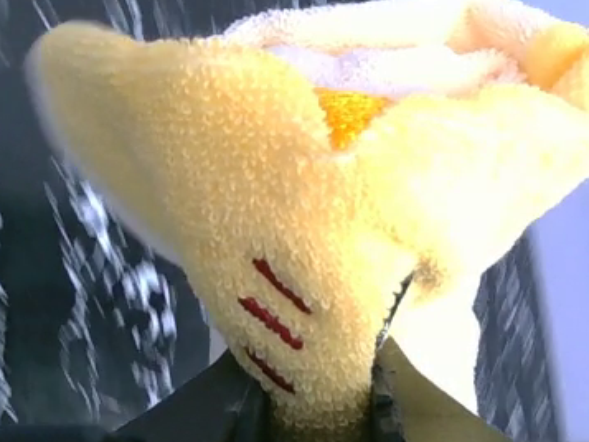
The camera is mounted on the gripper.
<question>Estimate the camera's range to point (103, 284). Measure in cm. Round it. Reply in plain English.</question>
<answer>38 centimeters.</answer>
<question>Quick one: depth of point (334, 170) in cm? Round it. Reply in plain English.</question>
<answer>That's 9 centimeters.</answer>
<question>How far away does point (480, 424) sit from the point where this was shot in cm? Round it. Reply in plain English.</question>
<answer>About 8 centimeters from the camera.</answer>
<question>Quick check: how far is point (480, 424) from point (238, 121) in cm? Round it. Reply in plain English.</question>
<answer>Around 5 centimeters, point to point.</answer>
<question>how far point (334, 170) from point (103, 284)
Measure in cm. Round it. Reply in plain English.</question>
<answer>Estimated: 31 centimeters.</answer>
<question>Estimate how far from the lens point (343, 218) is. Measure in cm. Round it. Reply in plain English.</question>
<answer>Its depth is about 9 centimeters.</answer>
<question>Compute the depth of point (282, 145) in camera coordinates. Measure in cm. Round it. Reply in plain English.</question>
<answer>Close to 9 centimeters.</answer>
